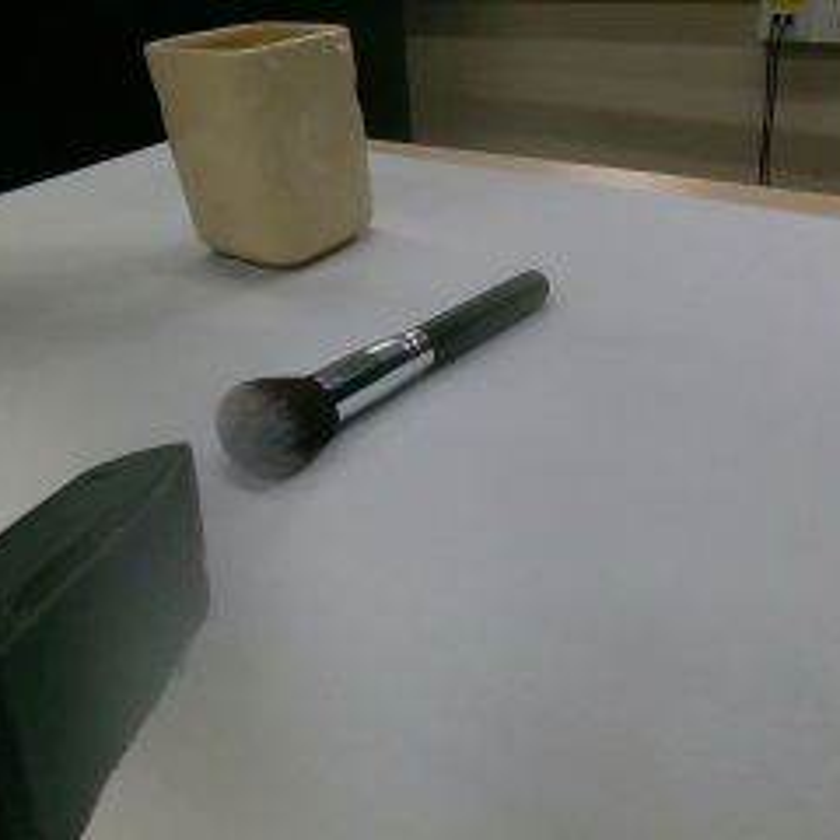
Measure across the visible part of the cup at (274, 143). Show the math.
Real span ≈ 9.5 cm
Edge pixels: (177, 159), (360, 129)
Apparent span = √((360 − 177)² + (159 − 129)²) = 185 px
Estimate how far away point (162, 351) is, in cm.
33.8
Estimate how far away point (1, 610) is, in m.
0.06
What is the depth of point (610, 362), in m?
0.31
